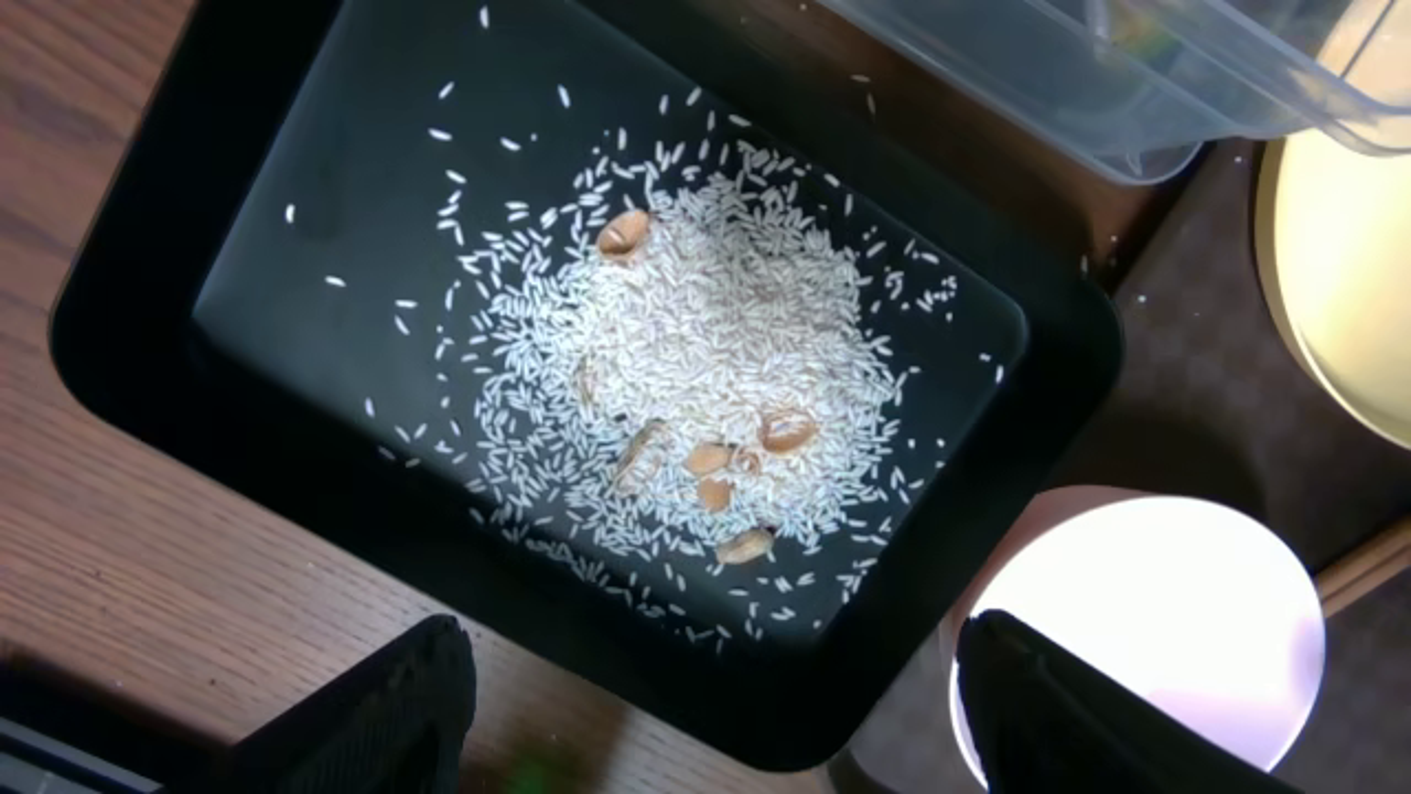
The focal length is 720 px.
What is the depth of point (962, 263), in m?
0.239
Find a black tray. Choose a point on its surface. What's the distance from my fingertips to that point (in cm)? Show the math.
Where the fingertips would meet: at (703, 652), depth: about 9.5 cm
Black tray: at (228, 356), depth: about 24.0 cm
Forward = object depth - fingertip depth = 24.0 - 9.5 = 14.5 cm
Right of the fingertips: about -16.2 cm
Down from the fingertips: about -4.8 cm
Straight-line distance = sqrt(forward^2 + right^2 + down^2) = sqrt(14.5^2 + (-16.2)^2 + (-4.8)^2) = 22.3 cm
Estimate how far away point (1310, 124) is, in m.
0.141
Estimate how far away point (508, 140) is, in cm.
22.7
